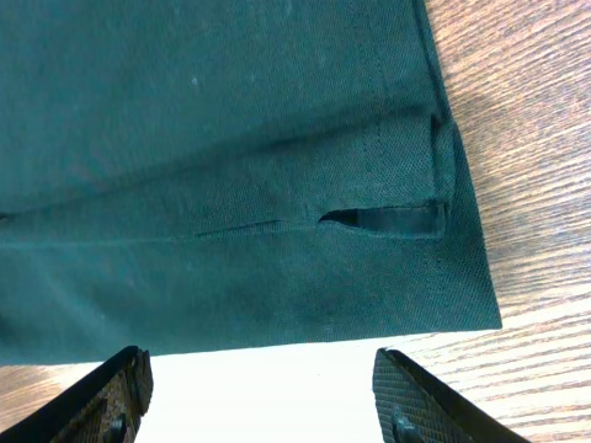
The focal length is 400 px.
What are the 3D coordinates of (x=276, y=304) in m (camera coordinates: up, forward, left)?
(-0.039, 0.186, 0.009)

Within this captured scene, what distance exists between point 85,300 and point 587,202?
24.8cm

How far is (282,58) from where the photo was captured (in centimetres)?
15.9

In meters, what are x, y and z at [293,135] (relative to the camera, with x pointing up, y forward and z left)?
(0.035, 0.165, 0.001)

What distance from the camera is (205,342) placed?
0.677 feet

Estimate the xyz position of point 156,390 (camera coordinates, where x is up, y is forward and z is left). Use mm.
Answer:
(-100, 228, 82)

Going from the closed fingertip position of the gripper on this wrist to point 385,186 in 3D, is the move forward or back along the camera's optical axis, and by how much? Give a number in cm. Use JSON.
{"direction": "forward", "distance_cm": 5.8}

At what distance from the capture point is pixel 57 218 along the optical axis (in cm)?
22.3

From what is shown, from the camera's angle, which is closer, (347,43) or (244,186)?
(347,43)

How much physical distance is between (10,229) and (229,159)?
16.6 centimetres

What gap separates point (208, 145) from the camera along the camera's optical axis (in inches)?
7.07

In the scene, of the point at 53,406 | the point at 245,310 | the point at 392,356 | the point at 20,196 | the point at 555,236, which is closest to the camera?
the point at 53,406

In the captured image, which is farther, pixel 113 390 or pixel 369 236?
pixel 369 236

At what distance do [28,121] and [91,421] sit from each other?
0.214m

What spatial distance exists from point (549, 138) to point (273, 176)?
0.323ft

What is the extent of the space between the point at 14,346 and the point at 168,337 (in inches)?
5.71

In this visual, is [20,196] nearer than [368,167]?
No

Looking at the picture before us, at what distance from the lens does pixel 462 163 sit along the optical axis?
0.145m

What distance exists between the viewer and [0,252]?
25.1cm

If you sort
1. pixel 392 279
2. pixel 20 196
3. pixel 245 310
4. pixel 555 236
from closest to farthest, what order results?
1. pixel 555 236
2. pixel 392 279
3. pixel 245 310
4. pixel 20 196

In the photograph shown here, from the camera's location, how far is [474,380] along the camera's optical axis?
0.163m

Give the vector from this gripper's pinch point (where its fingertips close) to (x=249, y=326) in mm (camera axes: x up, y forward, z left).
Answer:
(-17, 100, 15)

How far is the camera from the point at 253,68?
0.538 feet

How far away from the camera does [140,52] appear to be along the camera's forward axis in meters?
0.180

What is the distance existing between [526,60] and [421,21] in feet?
0.117

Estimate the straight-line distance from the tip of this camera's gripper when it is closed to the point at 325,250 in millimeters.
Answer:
82

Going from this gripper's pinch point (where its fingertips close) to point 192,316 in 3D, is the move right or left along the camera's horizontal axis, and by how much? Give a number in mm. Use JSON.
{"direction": "left", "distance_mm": 46}
